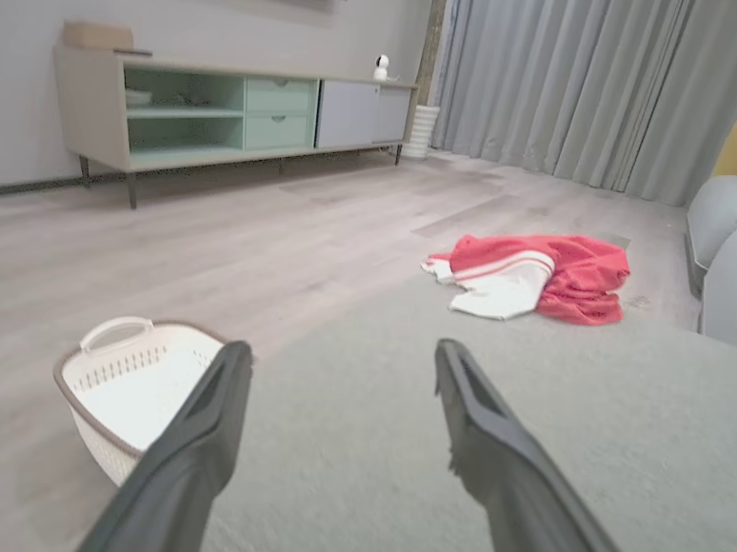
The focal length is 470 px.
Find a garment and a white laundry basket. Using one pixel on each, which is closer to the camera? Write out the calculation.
Garment: at (549, 274), depth ~ 47.7 cm
White laundry basket: at (126, 379), depth ~ 73.6 cm
Depths: 47.7 < 73.6
Closer: garment
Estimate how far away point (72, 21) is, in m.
1.607
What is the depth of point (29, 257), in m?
1.275
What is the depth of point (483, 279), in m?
0.515
